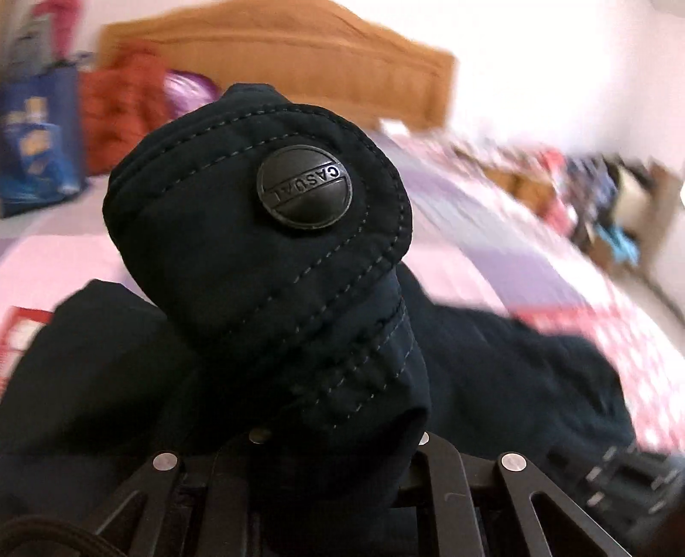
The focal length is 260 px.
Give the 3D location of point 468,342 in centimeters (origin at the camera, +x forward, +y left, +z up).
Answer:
(27.0, -14.7, -6.1)

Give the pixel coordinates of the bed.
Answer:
[492,240]

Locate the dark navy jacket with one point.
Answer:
(514, 386)

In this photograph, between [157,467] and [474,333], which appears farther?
[474,333]

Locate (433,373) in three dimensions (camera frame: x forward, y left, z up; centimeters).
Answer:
(24.2, -9.5, -8.3)

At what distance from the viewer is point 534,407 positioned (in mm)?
206

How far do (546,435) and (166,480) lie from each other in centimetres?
30.2

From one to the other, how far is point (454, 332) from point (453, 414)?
0.356 ft

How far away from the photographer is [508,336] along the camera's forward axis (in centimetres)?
28.7

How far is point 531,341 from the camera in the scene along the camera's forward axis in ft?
0.913

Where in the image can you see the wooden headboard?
(291, 56)

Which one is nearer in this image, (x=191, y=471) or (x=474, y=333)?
(x=191, y=471)

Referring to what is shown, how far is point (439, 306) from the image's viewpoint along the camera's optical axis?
0.338 metres

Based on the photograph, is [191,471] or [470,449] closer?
[191,471]

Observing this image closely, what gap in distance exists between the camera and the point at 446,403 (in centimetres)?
21.5

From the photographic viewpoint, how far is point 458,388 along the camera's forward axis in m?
0.226

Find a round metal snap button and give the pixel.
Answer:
(304,190)

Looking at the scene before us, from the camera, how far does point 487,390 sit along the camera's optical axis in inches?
8.70

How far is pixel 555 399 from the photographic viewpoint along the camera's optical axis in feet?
0.700

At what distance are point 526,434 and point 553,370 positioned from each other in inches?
4.54

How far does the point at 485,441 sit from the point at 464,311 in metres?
0.185
